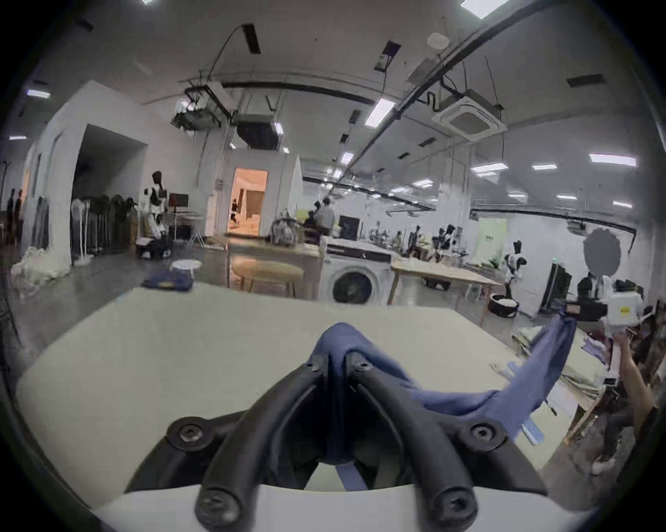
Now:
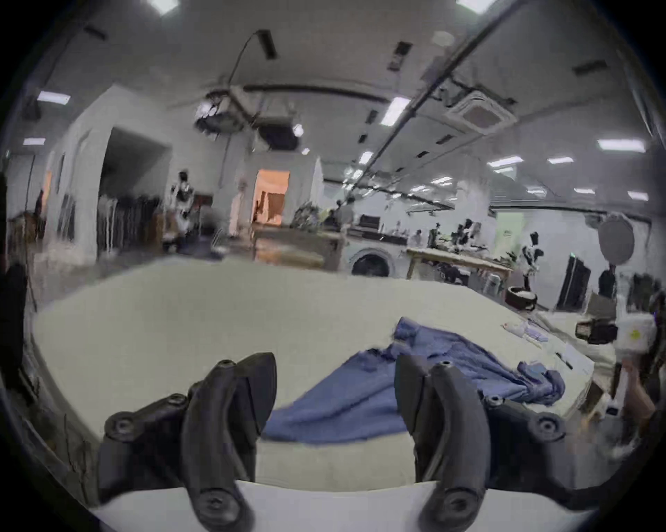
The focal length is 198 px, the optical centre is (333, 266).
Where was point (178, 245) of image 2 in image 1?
[152, 252]
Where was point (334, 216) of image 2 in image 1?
[313, 218]
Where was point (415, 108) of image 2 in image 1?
[401, 111]
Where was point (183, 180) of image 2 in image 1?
[156, 182]
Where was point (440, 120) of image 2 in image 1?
[426, 123]
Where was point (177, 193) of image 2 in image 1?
[150, 196]
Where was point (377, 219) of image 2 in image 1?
[356, 221]
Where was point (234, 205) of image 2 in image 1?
[210, 206]
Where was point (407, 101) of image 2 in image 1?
[393, 103]
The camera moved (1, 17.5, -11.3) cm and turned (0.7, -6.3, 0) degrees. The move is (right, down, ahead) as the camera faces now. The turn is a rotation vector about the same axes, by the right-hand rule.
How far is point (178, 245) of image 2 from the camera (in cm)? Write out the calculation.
Match in image 1: (152, 252)
Lens distortion: too large to triangulate
Depth ≈ 286.5 cm
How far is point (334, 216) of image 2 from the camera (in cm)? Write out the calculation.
Match in image 1: (313, 218)
Lens distortion: small
Corrected for the turn = (313, 218) rotated by (-0.7, 6.3, 0) degrees = (335, 221)
Disparity in y = 221 − 216 = 5 px, too small to triangulate
Depth ≈ 614.8 cm
